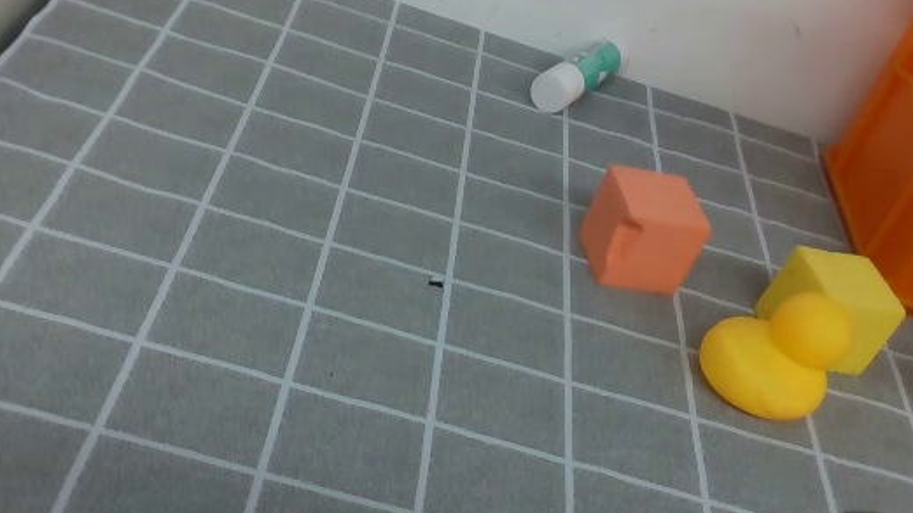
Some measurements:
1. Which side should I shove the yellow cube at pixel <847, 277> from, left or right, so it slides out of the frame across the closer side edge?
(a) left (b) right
a
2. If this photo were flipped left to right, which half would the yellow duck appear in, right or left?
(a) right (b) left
b
